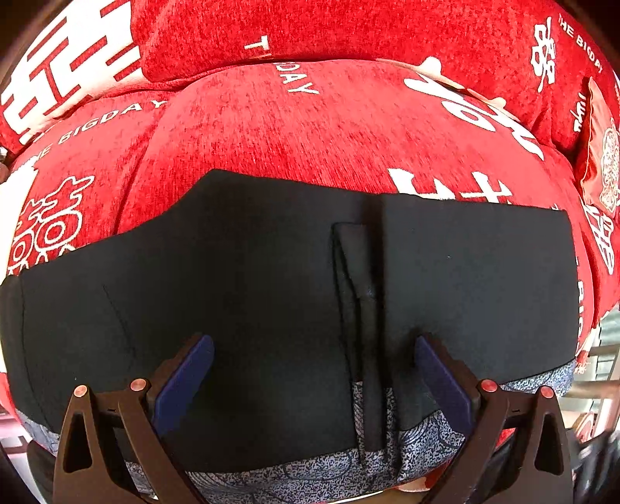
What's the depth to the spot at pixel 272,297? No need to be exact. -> 12 cm
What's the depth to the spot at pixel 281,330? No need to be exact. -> 11 cm
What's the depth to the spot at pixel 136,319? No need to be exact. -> 11 cm
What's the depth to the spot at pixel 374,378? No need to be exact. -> 11 cm
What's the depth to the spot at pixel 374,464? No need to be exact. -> 9 cm
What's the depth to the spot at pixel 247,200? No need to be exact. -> 12 cm
